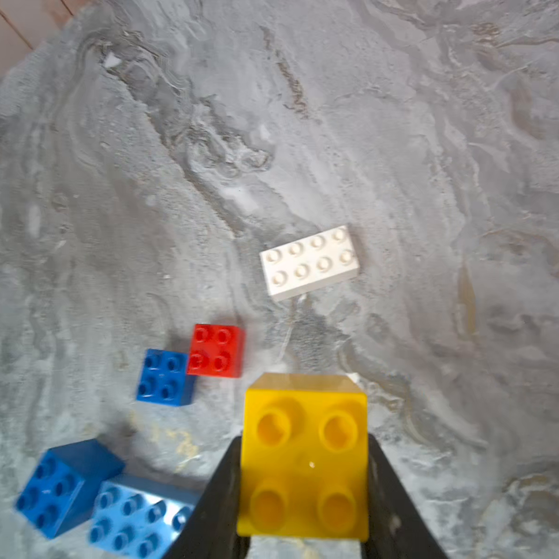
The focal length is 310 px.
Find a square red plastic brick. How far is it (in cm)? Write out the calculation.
Position in the image: (216, 350)
Edges: (190, 348), (243, 353)
Size in pixels = sqrt((243 - 190)^2 + (353 - 348)^2) = 53 px
Actual size ≈ 3.6 cm
Depth = focal length * actual size / size in pixels = 310 * 3.6 / 53 = 21.1 cm
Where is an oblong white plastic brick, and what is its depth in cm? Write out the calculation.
Position in the image: (310, 262)
Edges: (264, 278), (355, 248)
Size in pixels = sqrt((355 - 264)^2 + (278 - 248)^2) = 96 px
Actual size ≈ 6.6 cm
Depth = focal length * actual size / size in pixels = 310 * 6.6 / 96 = 21.3 cm
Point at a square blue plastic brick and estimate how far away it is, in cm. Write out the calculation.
Position in the image: (164, 377)
Edges: (141, 374), (195, 382)
Size in pixels = sqrt((195 - 141)^2 + (382 - 374)^2) = 55 px
Actual size ≈ 3.6 cm
Depth = focal length * actual size / size in pixels = 310 * 3.6 / 55 = 20.3 cm
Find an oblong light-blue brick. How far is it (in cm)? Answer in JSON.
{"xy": [136, 518], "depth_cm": 19.5}
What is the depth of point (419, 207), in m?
0.242
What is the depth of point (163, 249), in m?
0.259
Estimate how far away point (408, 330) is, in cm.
21.6
